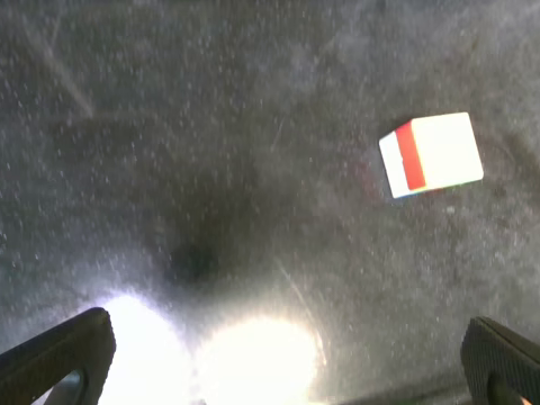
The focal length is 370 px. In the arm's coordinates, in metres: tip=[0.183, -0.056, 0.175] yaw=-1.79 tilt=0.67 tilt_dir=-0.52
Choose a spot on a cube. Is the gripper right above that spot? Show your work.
Cube: at (432, 154)
Where the gripper would land: (234, 280)
Offset right in the picture ~ 0.137 m
Offset up in the picture ~ 0.094 m
Picture right, in the arm's axes = (cos(yaw), sin(yaw)) = (cos(-1.79), sin(-1.79)) = (-0.217, -0.976)
Picture up, in the arm's axes = (-sin(yaw), cos(yaw)) = (0.976, -0.217)
Move = offset right * picture right + offset up * picture up = 0.137 * (-0.217, -0.976) + 0.094 * (0.976, -0.217) = (0.062, -0.154) m
New position = tip + move = (0.183, -0.056) + (0.062, -0.154) = (0.245, -0.210) m
Length of the move = sqrt(0.062**2 + (-0.154)**2) = 0.166 m
Lined up (within 0.02 m)? 0.166 >= 0.02, so no
